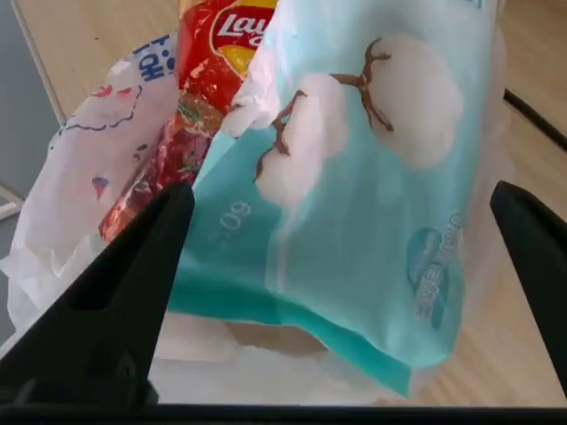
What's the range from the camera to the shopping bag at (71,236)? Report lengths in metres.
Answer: roughly 0.223 m
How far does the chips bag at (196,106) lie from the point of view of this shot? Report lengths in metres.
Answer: roughly 0.187 m
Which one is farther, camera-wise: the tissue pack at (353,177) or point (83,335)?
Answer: the tissue pack at (353,177)
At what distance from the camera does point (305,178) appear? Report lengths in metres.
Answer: roughly 0.116 m
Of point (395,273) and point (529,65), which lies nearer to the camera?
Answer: point (395,273)
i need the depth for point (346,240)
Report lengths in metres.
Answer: roughly 0.114 m
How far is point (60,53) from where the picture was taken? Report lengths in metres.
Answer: roughly 0.366 m
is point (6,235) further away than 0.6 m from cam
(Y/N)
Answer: Y
